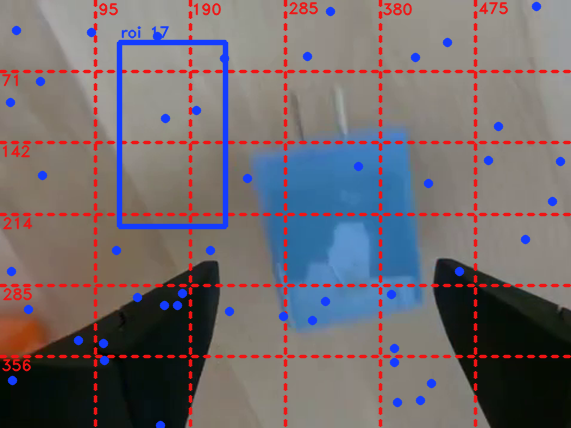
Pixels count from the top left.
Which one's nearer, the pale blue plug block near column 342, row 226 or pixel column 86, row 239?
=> The pale blue plug block near column 342, row 226.
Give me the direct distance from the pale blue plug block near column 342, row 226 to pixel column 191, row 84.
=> 6.8 cm.
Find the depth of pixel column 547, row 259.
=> 14.8 cm.
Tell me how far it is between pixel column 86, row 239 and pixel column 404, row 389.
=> 13.7 cm.
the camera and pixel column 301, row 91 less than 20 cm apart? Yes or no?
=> Yes.
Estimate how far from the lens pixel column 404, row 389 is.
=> 15.8 cm.
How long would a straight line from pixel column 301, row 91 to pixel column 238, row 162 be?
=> 3.2 cm.
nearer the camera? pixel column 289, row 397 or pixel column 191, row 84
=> Pixel column 191, row 84.
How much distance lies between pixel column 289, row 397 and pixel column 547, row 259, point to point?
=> 11.6 cm.
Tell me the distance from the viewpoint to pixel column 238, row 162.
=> 13.4 cm.
